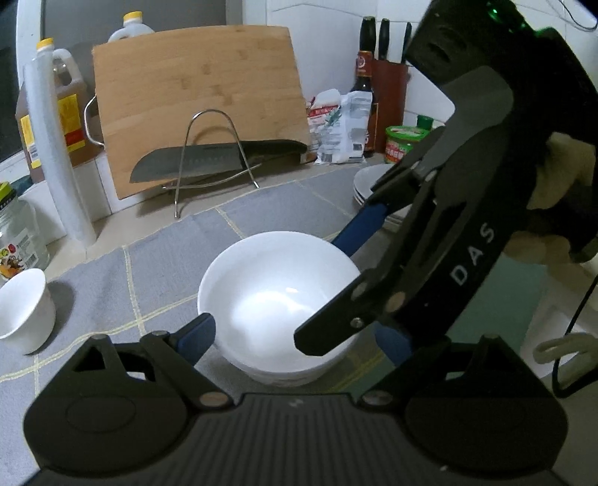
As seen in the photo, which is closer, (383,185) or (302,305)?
(383,185)

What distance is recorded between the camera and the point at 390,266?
3.57 inches

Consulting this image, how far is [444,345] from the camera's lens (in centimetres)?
8.1

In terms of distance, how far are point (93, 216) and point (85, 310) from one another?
0.747 ft

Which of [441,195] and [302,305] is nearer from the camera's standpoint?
[441,195]

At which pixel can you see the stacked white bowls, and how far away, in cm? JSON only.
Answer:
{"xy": [276, 295], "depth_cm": 20.1}

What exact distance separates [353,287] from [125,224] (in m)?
0.410

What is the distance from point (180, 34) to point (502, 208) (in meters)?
0.470

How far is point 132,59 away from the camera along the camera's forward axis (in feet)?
0.924

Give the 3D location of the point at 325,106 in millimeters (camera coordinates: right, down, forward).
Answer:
(62, -294, 511)

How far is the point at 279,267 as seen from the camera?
20.3cm

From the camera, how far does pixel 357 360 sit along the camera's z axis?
0.212 meters

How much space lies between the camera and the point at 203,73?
1.152 ft

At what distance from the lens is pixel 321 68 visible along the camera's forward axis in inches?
20.58

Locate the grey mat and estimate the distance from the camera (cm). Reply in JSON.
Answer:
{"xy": [157, 269], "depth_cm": 29.9}

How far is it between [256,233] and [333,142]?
279mm

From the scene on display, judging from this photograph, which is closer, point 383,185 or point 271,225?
point 383,185

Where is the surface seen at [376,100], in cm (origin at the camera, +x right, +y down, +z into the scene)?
(17.2, -31.9, 51.0)

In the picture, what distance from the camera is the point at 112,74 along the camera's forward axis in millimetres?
273
